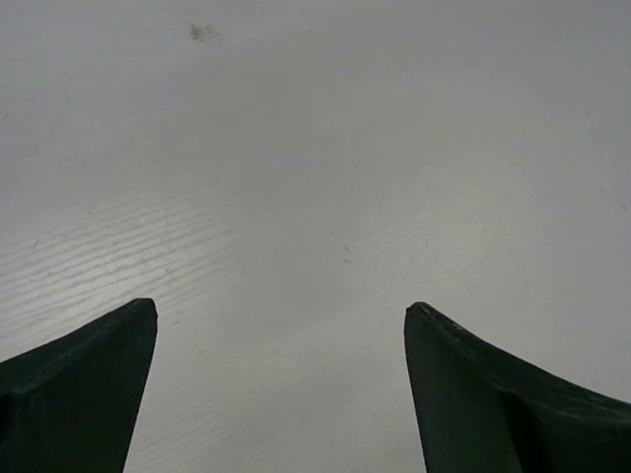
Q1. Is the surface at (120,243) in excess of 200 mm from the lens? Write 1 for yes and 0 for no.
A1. 1

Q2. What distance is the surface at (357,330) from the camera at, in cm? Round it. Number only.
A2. 29

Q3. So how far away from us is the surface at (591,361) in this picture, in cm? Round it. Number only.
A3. 30

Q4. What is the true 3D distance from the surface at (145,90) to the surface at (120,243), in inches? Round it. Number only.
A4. 4

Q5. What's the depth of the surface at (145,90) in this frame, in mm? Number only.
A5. 307

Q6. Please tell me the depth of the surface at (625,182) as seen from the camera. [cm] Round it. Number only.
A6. 34

